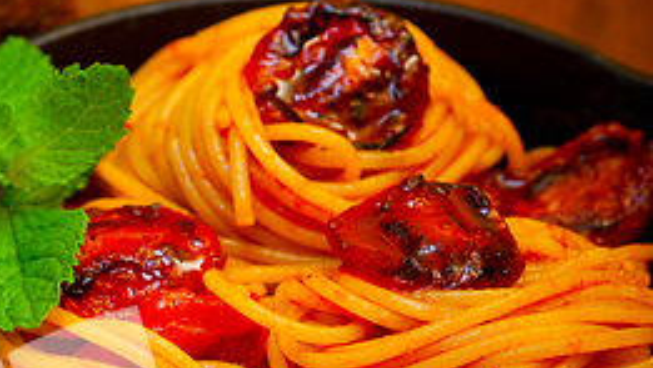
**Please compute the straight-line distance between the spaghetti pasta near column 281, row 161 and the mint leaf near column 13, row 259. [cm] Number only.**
7.0

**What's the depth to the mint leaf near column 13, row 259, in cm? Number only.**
37.2

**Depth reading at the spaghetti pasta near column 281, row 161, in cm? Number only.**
40.3

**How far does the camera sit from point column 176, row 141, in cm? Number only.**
41.9

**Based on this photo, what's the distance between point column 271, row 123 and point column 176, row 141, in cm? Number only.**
2.6

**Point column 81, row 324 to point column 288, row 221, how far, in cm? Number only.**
6.2

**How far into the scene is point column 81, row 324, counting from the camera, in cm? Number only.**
37.4

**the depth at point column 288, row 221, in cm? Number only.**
40.7

